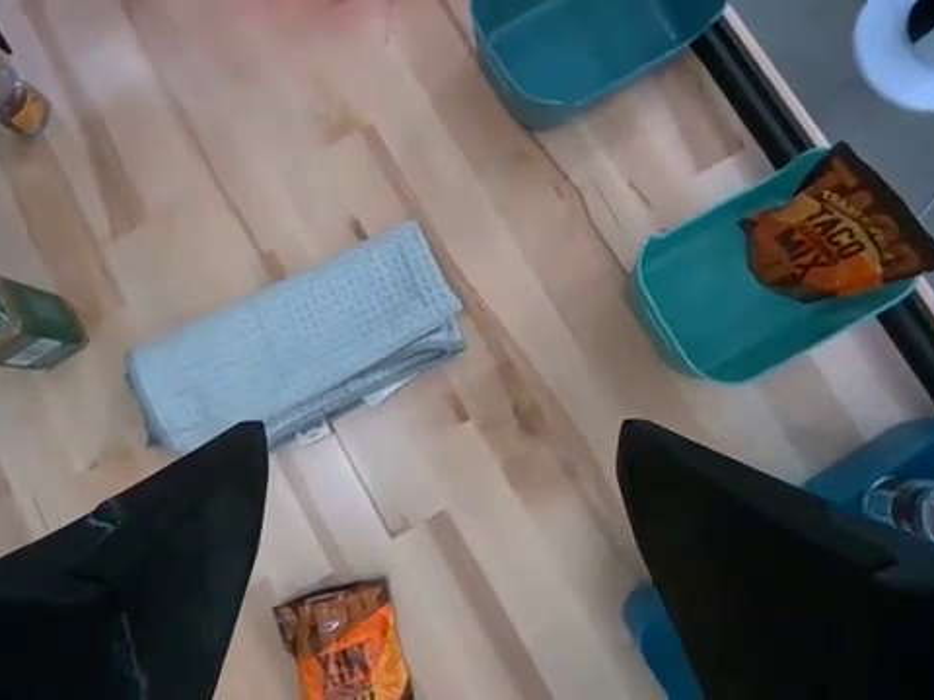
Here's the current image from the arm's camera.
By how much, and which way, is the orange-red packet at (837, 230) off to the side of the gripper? right by 9.3 in
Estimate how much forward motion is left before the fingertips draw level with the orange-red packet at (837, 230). approximately 10.2 in
